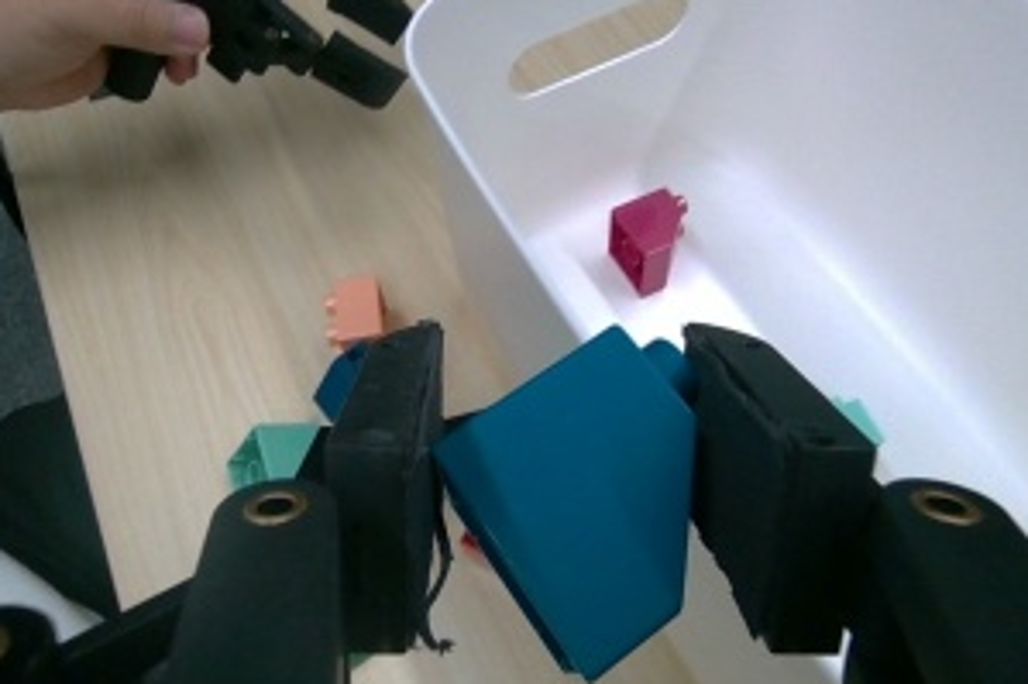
The blue block at pixel 565,462 has a depth from the camera of 8.9cm.
The blue block at pixel 565,462 has a width of 2.8cm.
